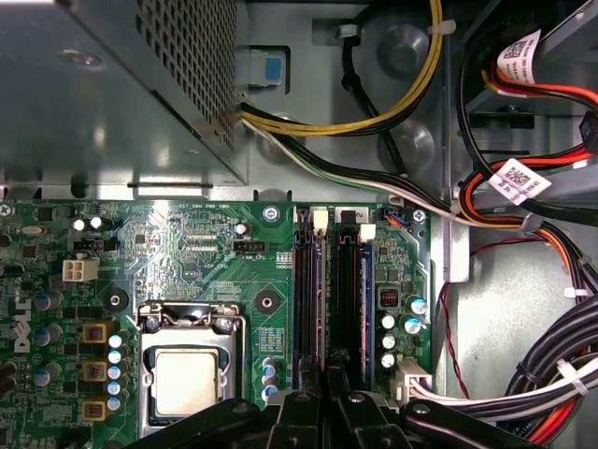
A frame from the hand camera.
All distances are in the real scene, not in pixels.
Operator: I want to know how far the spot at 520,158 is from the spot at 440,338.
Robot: 9.6cm
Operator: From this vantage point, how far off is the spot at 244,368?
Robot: 17.8cm
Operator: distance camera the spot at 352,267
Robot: 16.9cm
